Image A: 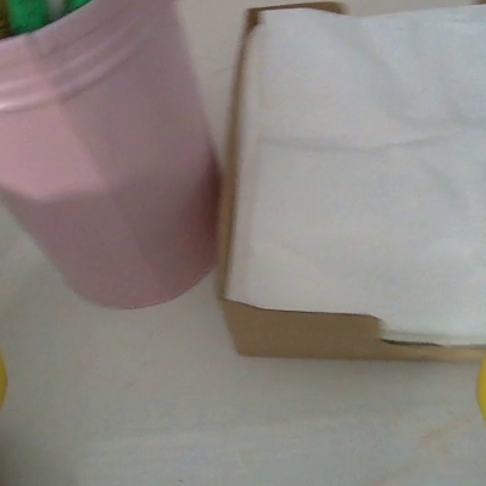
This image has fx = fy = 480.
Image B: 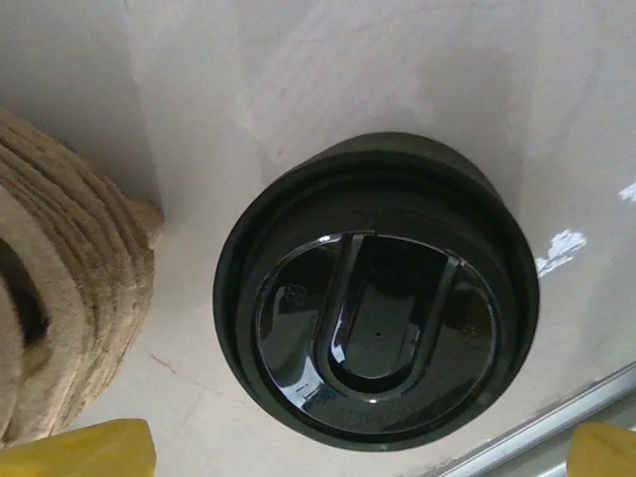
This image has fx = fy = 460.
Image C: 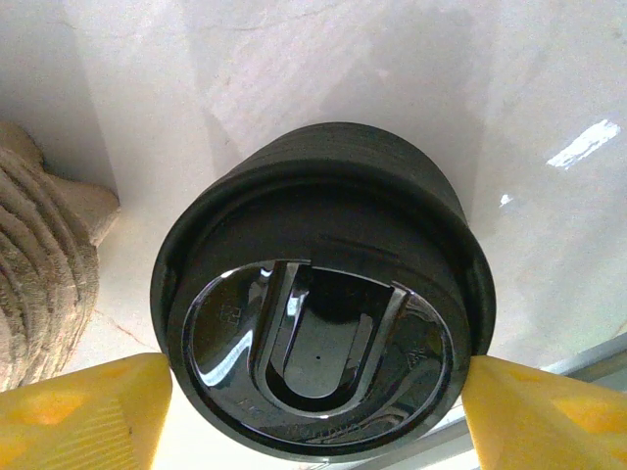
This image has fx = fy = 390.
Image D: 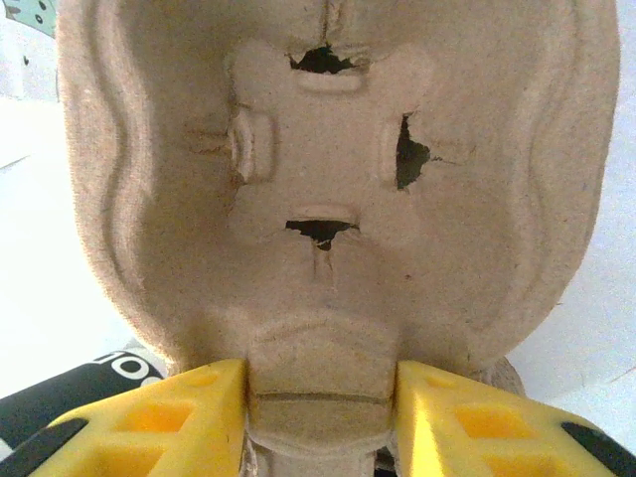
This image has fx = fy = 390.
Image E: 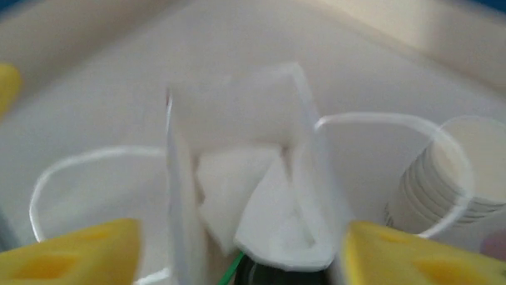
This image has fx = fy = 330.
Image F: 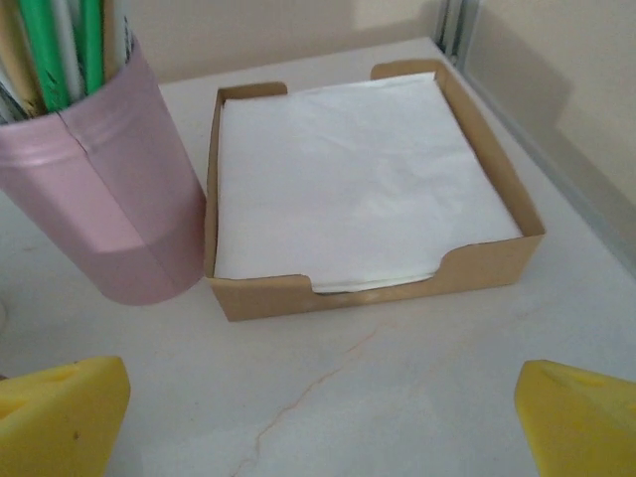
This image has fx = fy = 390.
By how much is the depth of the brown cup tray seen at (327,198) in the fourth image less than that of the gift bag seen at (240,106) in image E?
19.2 centimeters
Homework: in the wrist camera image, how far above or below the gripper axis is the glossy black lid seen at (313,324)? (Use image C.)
up: 1.8 centimeters
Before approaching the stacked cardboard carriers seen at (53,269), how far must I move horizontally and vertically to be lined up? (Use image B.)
left: 7.5 centimeters; up: 2.5 centimeters
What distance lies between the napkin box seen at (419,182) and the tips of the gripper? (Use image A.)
15.2 centimeters
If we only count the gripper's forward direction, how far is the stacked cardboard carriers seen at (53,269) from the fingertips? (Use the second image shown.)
3.0 centimeters
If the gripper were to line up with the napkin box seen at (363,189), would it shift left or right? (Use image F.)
right
